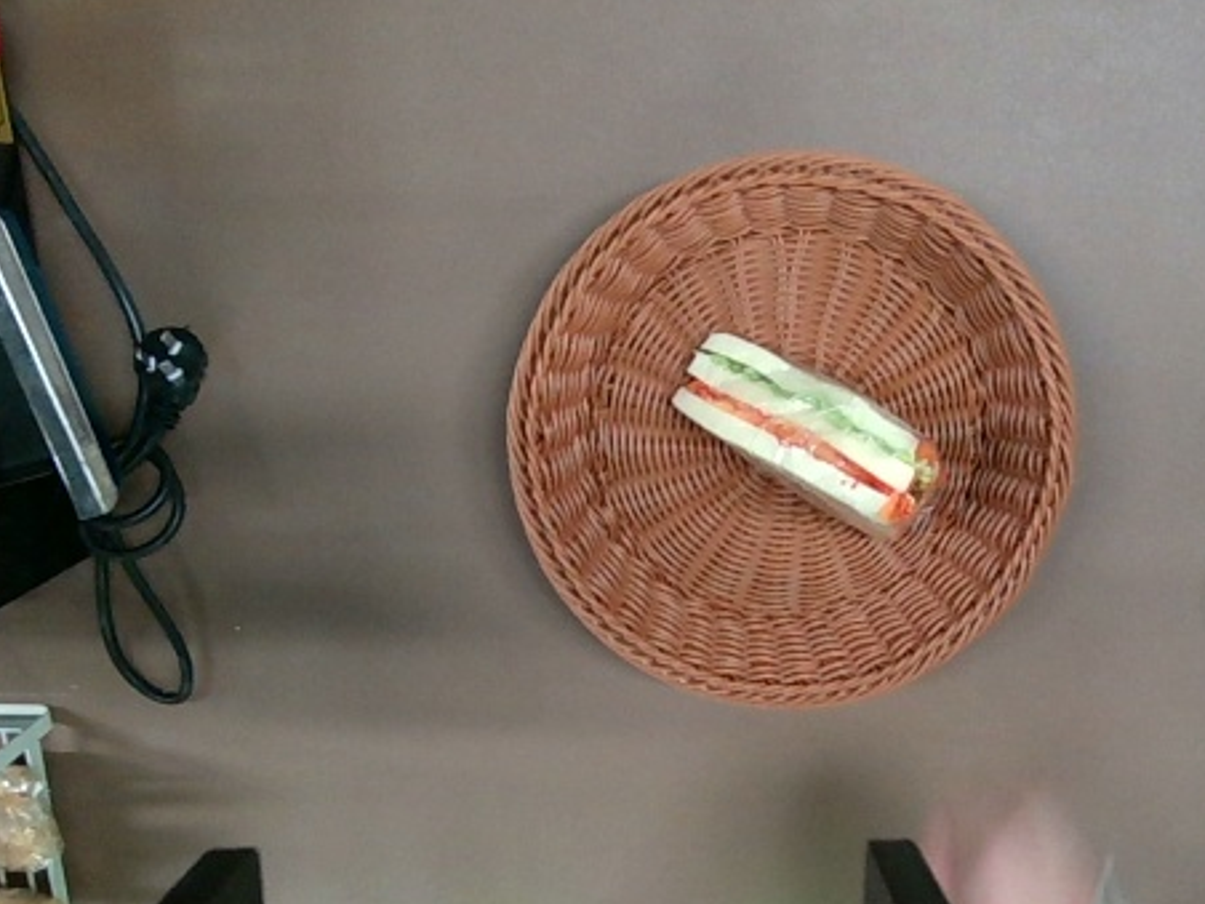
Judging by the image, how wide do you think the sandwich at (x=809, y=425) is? 5.1 centimetres.
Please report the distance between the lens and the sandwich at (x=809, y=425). 49.3 centimetres.
